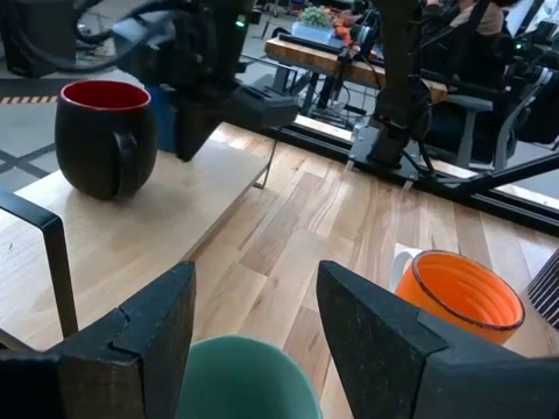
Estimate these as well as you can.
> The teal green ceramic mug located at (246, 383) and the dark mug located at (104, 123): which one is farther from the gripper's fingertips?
dark mug
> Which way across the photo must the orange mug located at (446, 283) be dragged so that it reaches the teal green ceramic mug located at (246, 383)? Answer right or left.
left
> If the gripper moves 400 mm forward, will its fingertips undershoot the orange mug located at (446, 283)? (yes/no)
No
